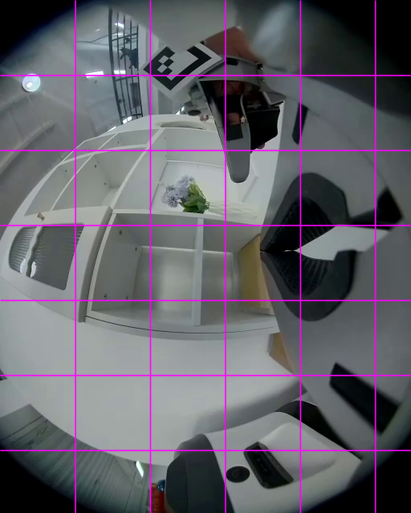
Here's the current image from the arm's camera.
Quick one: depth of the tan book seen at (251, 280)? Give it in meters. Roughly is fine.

The depth is 0.40 meters.

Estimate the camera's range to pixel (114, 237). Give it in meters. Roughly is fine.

I'd estimate 0.29 meters.

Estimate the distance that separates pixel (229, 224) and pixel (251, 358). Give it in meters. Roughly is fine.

roughly 0.54 meters

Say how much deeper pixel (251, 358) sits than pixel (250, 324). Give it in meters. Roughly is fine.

About 0.17 meters.

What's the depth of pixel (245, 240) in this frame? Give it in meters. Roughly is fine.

The depth is 0.42 meters.

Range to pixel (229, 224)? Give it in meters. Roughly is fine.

Maybe 0.33 meters.

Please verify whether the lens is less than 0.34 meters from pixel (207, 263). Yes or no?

No

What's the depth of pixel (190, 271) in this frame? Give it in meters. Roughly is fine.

Looks like 0.51 meters.

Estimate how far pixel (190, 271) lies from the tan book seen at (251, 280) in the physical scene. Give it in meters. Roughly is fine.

They're about 0.25 meters apart.

